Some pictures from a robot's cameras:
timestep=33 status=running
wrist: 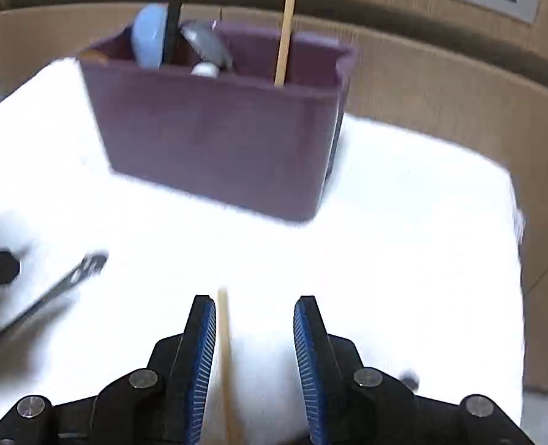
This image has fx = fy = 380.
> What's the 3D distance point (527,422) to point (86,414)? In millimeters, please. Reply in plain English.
approx 918 mm
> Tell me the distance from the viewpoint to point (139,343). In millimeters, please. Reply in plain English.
It's roughly 199 mm from the lens.
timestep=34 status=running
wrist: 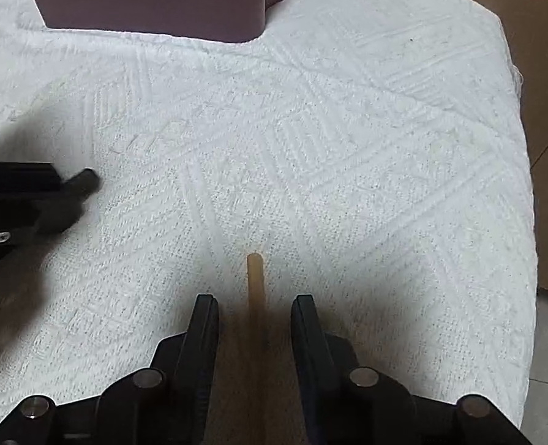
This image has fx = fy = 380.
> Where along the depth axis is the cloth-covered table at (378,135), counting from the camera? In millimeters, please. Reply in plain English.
170 mm from the camera.
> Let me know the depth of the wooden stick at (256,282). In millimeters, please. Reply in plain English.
Close to 136 mm.
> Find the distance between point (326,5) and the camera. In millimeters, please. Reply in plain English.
I'd estimate 228 mm.
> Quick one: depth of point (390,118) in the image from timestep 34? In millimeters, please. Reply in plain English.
Approximately 175 mm.
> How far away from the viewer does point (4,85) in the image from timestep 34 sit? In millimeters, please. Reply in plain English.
It's 192 mm away.
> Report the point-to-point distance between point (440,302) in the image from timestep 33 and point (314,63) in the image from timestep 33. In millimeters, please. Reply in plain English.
Looks like 184 mm.
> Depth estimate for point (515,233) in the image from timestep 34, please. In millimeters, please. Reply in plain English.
Somewhere near 147 mm.
